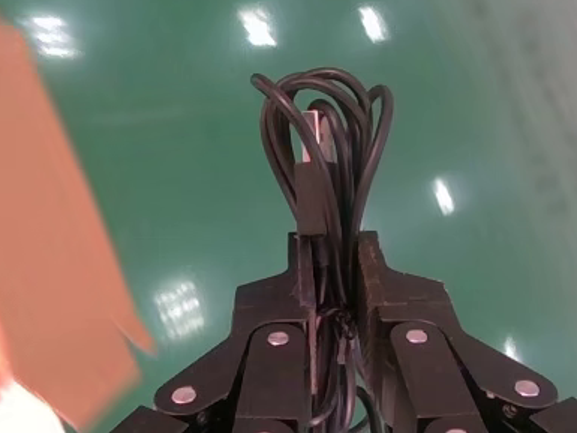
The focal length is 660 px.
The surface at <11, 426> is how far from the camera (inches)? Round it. Estimated at 17 in.
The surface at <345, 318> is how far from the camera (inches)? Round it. Estimated at 6 in.
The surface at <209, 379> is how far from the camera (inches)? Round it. Estimated at 4 in.
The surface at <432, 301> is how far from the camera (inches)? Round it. Estimated at 5 in.
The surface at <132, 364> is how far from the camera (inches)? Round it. Estimated at 21 in.
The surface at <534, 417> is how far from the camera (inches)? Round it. Estimated at 4 in.
